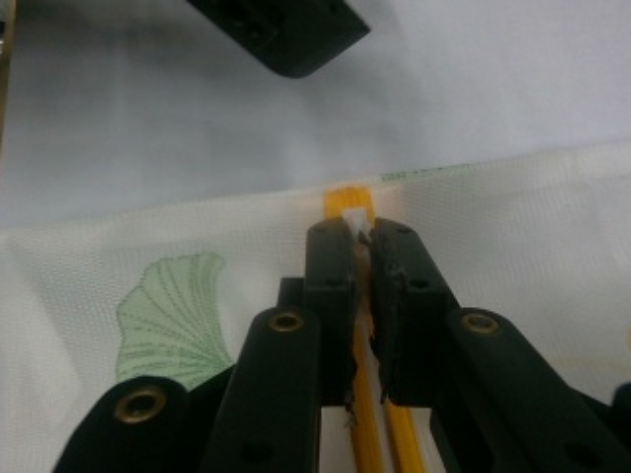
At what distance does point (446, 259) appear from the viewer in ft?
0.41

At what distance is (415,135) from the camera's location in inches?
5.58

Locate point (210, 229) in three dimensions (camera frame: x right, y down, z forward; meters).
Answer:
(-0.031, -0.002, 0.128)

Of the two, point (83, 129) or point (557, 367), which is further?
point (83, 129)

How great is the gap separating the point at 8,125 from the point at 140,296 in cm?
8.1

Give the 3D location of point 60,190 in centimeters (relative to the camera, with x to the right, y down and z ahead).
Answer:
(-8.0, -1.5, 13.3)

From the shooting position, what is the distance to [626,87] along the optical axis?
14.8cm

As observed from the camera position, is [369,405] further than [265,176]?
No

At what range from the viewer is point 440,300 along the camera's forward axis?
0.07 meters

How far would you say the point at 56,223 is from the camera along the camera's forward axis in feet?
0.42

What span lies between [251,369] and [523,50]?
6.07 inches

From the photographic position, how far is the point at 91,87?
0.15 m

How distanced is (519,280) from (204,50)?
0.13 m

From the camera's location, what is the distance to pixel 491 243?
4.93 inches

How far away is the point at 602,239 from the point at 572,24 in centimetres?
8.9

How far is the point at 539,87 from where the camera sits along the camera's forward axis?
5.85 inches

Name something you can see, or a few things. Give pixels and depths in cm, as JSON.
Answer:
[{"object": "orange zipper strip", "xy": [350, 200], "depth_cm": 11.3}]

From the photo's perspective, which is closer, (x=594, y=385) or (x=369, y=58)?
(x=594, y=385)
